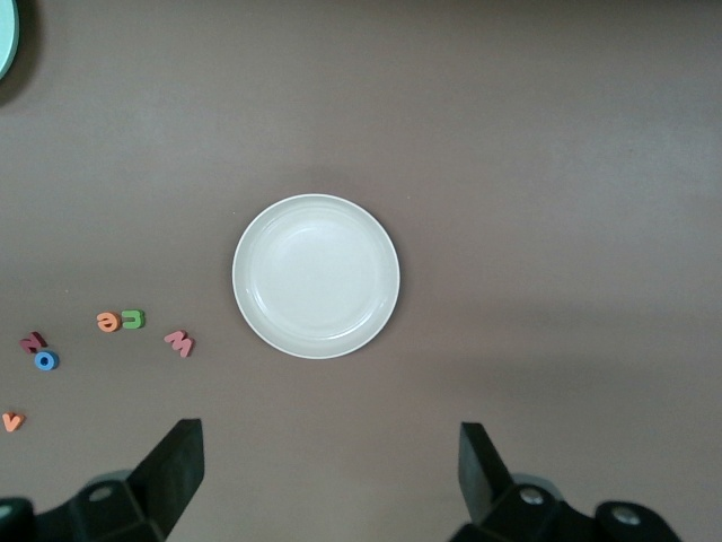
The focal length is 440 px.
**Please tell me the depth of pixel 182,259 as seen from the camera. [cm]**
54.2

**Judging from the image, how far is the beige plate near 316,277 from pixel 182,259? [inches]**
6.7

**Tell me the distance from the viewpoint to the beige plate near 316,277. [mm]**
535

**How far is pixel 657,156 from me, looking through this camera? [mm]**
509

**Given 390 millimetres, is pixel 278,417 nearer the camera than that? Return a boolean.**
false

